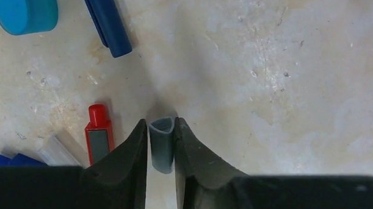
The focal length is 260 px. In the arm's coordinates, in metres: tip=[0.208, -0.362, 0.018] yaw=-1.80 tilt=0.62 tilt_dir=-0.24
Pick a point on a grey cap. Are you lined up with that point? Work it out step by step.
Grey cap: at (162, 151)
Going straight down, the gripper lands at: (163, 124)
Gap right in the picture ≈ -0.001 m
Gap up in the picture ≈ -0.005 m
Picture right, in the arm's axes = (cos(yaw), sin(yaw)) = (cos(-1.80), sin(-1.80)) = (-0.227, -0.974)
Picture up, in the arm's axes = (-sin(yaw), cos(yaw)) = (0.974, -0.227)
Move = gap right × picture right + gap up × picture up = -0.001 × (-0.227, -0.974) + (-0.005) × (0.974, -0.227) = (-0.005, 0.002) m
Goal = tip + move = (0.208, -0.362) + (-0.005, 0.002) = (0.203, -0.360) m
Length of the move = √((-0.005)² + 0.002²) = 0.005 m
Lined up (within 0.02 m)? 0.005 < 0.02, so yes
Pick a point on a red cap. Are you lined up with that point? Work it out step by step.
Red cap: at (97, 138)
Going straight down, the gripper lands at: (163, 124)
Gap right in the picture ≈ -0.036 m
Gap up in the picture ≈ -0.005 m
Picture right, in the arm's axes = (cos(yaw), sin(yaw)) = (cos(-1.80), sin(-1.80)) = (-0.227, -0.974)
Picture up, in the arm's axes = (-sin(yaw), cos(yaw)) = (0.974, -0.227)
Move = gap right × picture right + gap up × picture up = -0.036 × (-0.227, -0.974) + (-0.005) × (0.974, -0.227) = (0.003, 0.036) m
Goal = tip + move = (0.208, -0.362) + (0.003, 0.036) = (0.211, -0.326) m
Length of the move = √(0.003² + 0.036²) = 0.036 m
Lined up (within 0.02 m)? 0.036 ≥ 0.02, so no
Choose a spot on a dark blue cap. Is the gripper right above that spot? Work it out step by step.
Dark blue cap: at (107, 12)
Going straight down, the gripper lands at: (163, 124)
Gap right in the picture ≈ -0.027 m
Gap up in the picture ≈ 0.060 m
Picture right, in the arm's axes = (cos(yaw), sin(yaw)) = (cos(-1.80), sin(-1.80)) = (-0.227, -0.974)
Picture up, in the arm's axes = (-sin(yaw), cos(yaw)) = (0.974, -0.227)
Move = gap right × picture right + gap up × picture up = -0.027 × (-0.227, -0.974) + 0.060 × (0.974, -0.227) = (0.065, 0.013) m
Goal = tip + move = (0.208, -0.362) + (0.065, 0.013) = (0.273, -0.349) m
Length of the move = √(0.065² + 0.013²) = 0.066 m
Lined up (within 0.02 m)? 0.066 ≥ 0.02, so no
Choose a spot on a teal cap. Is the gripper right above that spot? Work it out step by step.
Teal cap: at (22, 2)
Going straight down, the gripper lands at: (163, 124)
Gap right in the picture ≈ -0.058 m
Gap up in the picture ≈ 0.063 m
Picture right, in the arm's axes = (cos(yaw), sin(yaw)) = (cos(-1.80), sin(-1.80)) = (-0.227, -0.974)
Picture up, in the arm's axes = (-sin(yaw), cos(yaw)) = (0.974, -0.227)
Move = gap right × picture right + gap up × picture up = -0.058 × (-0.227, -0.974) + 0.063 × (0.974, -0.227) = (0.075, 0.042) m
Goal = tip + move = (0.208, -0.362) + (0.075, 0.042) = (0.283, -0.320) m
Length of the move = √(0.075² + 0.042²) = 0.086 m
Lined up (within 0.02 m)? 0.086 ≥ 0.02, so no
